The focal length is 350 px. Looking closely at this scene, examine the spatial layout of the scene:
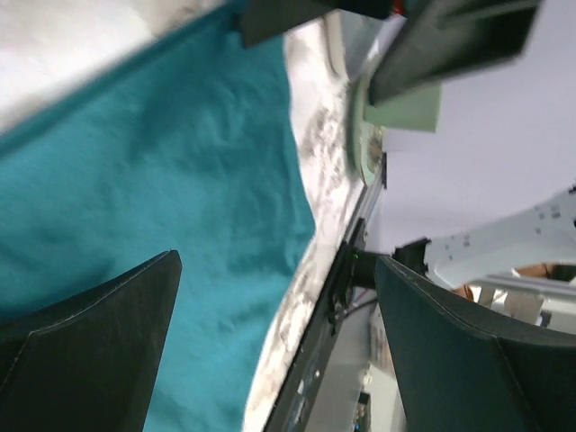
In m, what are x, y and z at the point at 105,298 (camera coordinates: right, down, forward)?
(-0.050, 0.021, 0.094)

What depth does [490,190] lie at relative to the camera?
2.415 ft

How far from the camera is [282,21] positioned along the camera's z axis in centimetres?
19.7

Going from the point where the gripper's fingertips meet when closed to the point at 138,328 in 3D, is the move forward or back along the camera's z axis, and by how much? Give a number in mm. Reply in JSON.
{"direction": "back", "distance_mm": 39}

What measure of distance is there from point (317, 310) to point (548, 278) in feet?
2.058

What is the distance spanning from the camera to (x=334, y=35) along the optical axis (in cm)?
36.7

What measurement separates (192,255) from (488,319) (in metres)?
0.160

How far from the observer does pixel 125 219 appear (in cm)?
15.7

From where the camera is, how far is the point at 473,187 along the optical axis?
0.745m

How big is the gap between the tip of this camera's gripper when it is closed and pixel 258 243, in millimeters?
130

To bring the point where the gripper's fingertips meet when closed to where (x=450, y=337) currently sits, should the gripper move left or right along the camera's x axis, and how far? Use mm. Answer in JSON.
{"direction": "right", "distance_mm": 43}

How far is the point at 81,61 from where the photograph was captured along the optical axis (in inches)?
5.17

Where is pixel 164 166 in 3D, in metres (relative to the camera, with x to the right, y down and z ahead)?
(-0.062, -0.027, 0.173)

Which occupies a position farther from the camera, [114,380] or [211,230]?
[211,230]

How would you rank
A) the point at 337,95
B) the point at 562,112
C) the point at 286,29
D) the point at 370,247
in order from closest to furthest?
the point at 286,29, the point at 337,95, the point at 562,112, the point at 370,247

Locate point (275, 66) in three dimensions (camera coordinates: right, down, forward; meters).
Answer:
(-0.011, -0.117, 0.266)

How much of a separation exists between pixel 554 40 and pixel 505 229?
35.4 centimetres

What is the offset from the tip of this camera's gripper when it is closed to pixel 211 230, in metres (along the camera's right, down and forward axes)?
(-0.042, -0.012, 0.070)

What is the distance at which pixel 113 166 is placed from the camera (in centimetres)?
14.6

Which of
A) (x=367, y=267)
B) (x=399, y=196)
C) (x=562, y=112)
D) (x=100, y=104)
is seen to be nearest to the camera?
(x=100, y=104)

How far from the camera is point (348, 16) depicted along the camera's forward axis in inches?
15.08

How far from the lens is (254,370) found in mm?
297

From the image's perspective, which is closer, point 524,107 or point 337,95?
point 337,95

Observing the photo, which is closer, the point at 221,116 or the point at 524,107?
the point at 221,116

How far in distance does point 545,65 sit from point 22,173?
717 mm

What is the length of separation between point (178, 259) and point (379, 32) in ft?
1.668

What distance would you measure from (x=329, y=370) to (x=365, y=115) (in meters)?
0.400
